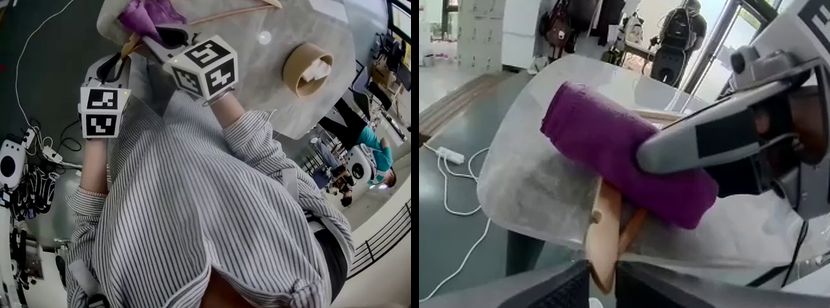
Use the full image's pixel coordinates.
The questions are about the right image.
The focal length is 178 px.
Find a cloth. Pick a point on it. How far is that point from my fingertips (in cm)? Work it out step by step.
Where the fingertips would meet: pixel (611, 256), depth ≈ 11.0 cm
Cloth: pixel (626, 166), depth ≈ 12.5 cm
Ahead = object depth − fingertip depth = 12.5 − 11.0 = 1.5 cm
Right of the fingertips ≈ 1.1 cm
Down from the fingertips ≈ -5.9 cm
Distance = √(ahead² + right² + down²) = √(1.5² + 1.1² + (-5.9)²) = 6.2 cm
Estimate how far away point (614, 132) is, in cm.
12.0
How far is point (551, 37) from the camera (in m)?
1.98
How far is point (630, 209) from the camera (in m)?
0.14
